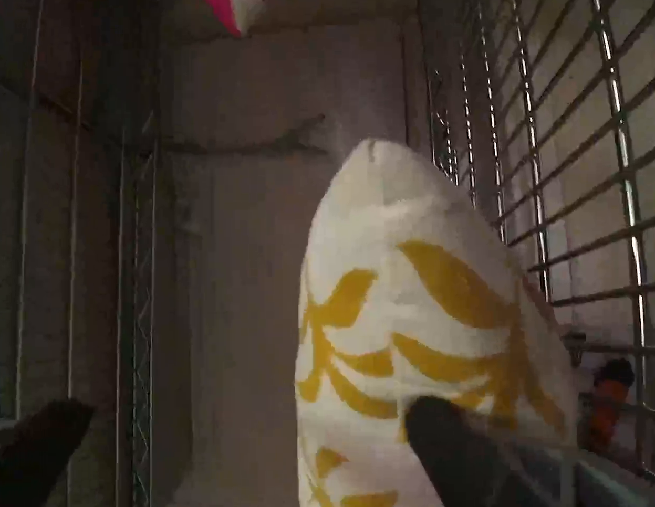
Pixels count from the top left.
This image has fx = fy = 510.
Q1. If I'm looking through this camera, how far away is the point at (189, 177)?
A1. Roughly 75.4 centimetres.

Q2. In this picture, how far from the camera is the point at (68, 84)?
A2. Roughly 46.1 centimetres.

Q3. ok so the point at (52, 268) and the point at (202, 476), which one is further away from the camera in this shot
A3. The point at (202, 476).

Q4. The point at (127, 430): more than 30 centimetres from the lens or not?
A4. Yes.

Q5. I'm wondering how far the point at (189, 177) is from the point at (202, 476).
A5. Roughly 44.8 centimetres.

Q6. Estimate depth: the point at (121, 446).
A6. Roughly 52.9 centimetres.

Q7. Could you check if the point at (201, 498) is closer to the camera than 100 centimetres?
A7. Yes.

